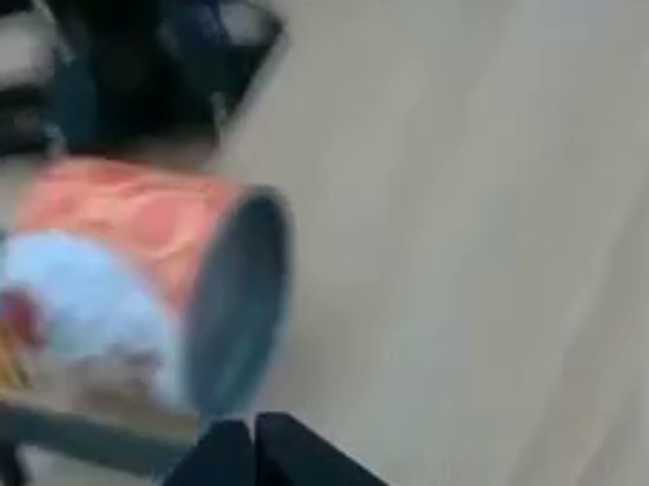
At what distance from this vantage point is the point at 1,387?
0.446 m

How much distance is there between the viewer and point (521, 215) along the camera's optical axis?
303 millimetres

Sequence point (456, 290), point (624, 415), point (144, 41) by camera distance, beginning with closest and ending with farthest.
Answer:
point (624, 415) → point (456, 290) → point (144, 41)

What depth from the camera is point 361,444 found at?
24.3 cm

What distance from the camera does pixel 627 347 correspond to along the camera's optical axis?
263mm

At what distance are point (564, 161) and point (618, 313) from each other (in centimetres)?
6.7

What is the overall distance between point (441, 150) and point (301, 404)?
0.116 meters

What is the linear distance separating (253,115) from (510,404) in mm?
156

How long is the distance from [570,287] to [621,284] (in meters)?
0.014

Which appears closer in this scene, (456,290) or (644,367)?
(644,367)

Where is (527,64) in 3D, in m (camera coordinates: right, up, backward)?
(0.072, 0.065, -0.362)

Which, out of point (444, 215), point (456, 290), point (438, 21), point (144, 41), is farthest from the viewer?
point (144, 41)

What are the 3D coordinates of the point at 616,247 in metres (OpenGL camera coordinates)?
(0.084, -0.002, -0.291)

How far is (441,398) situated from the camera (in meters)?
0.253

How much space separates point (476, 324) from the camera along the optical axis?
0.272m

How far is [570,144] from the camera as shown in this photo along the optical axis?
1.074ft

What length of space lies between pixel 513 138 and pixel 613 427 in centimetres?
12.0

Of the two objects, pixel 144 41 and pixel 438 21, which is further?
pixel 144 41

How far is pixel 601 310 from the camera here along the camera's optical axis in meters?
0.273

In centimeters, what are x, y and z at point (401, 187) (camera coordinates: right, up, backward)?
(2.4, 1.8, -31.7)

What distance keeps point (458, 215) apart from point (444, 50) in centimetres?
9.5

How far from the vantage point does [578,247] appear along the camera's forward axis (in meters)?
0.292
